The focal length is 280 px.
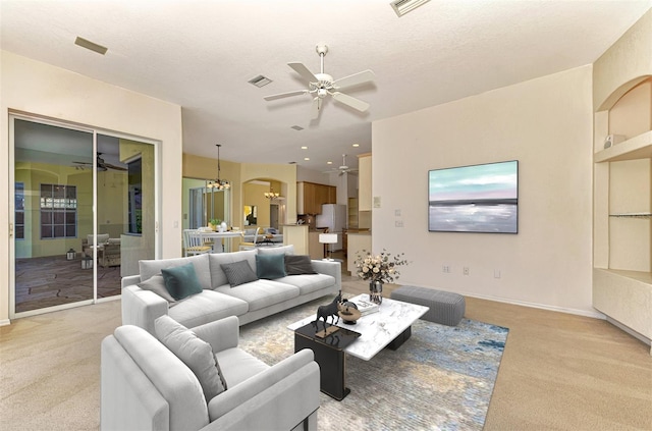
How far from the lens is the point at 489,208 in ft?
14.0

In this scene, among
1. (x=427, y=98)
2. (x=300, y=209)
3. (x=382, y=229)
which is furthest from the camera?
(x=300, y=209)

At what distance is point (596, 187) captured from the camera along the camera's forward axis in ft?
11.4

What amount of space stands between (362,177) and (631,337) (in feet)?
15.2

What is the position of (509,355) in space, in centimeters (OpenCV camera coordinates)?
(173, 131, 259)

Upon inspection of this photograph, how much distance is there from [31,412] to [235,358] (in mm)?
1441

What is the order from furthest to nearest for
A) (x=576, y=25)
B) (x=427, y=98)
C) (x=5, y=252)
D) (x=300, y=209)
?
(x=300, y=209) > (x=427, y=98) > (x=5, y=252) > (x=576, y=25)

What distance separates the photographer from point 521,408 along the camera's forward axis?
6.22ft

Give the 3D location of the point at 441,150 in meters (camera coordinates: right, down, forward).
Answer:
(2.00, -1.13, 4.77)

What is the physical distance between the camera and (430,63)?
3.45 metres

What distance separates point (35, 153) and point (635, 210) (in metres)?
7.62

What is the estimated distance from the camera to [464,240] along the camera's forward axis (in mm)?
4547

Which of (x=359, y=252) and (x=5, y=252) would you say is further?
(x=359, y=252)

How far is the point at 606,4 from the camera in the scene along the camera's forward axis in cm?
252

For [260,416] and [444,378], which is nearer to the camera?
[260,416]

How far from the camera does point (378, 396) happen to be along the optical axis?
200cm

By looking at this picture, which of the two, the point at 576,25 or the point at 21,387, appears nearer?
the point at 21,387

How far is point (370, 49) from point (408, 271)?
367cm

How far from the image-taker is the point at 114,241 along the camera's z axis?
14.6 ft

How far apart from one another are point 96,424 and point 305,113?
4845 mm

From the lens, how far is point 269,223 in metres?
11.9

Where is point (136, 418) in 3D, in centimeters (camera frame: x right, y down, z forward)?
(-72, 77, 105)

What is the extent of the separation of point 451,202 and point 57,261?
19.9ft
